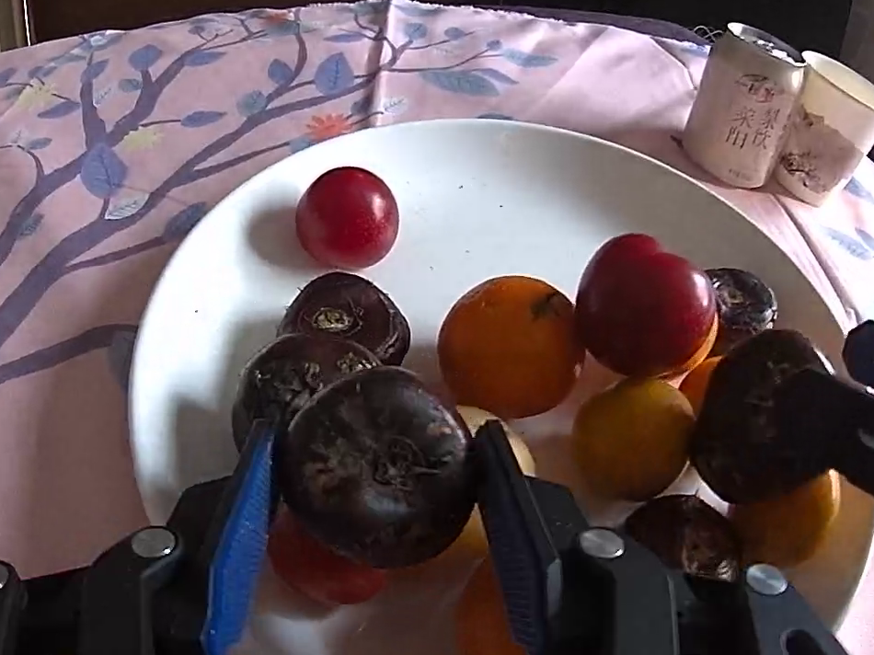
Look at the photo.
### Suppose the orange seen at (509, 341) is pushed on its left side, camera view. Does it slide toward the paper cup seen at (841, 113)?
Yes

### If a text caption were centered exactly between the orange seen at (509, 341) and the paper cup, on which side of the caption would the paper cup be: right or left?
Right

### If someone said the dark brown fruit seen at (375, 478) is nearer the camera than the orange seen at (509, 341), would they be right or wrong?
Right

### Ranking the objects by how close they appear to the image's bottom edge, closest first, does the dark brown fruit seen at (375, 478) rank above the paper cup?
Yes

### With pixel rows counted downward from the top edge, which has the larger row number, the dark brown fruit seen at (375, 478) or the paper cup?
The dark brown fruit

